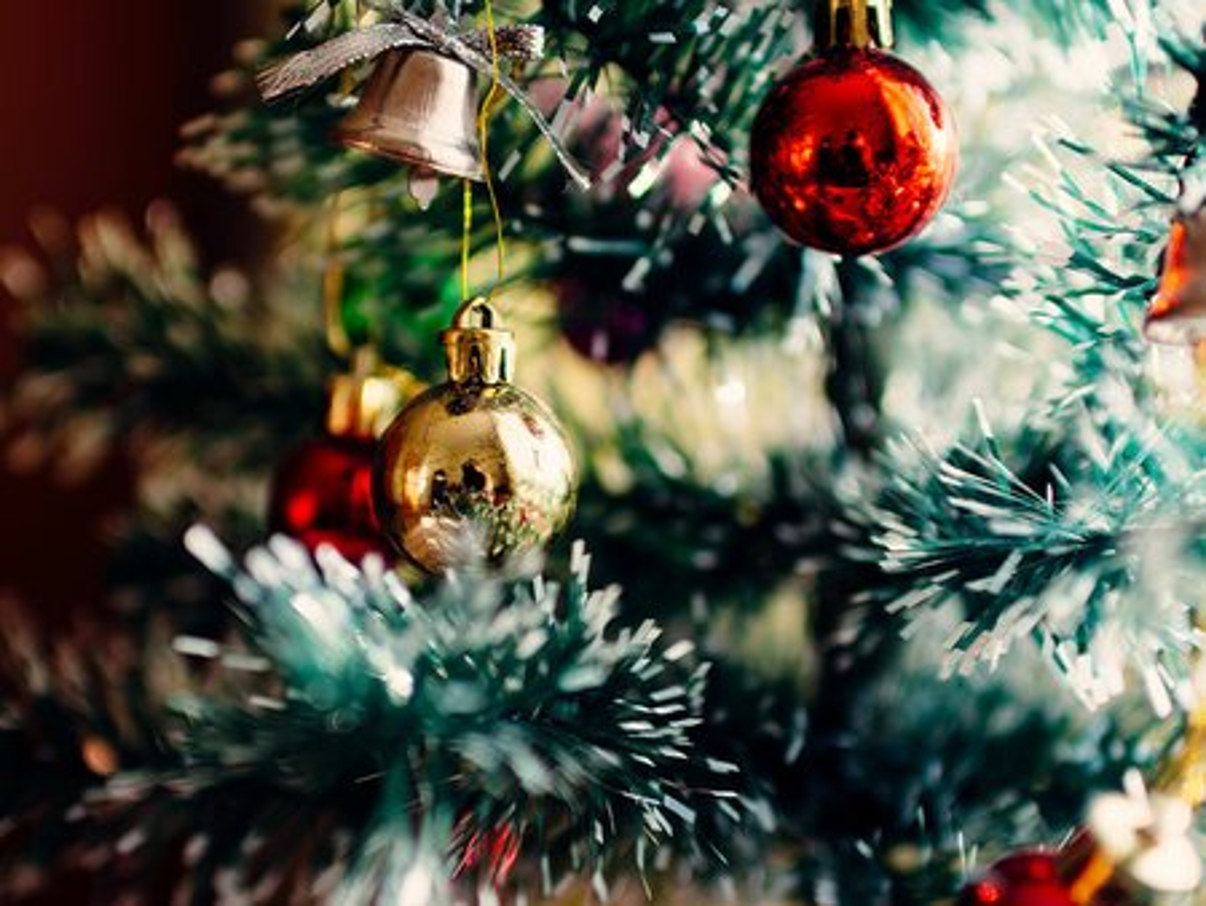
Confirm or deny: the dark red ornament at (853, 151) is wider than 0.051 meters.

No.

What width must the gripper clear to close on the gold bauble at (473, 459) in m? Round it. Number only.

0.03

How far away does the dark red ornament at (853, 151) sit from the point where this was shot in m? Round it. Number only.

0.34

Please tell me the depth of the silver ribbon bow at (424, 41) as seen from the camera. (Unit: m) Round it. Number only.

0.35

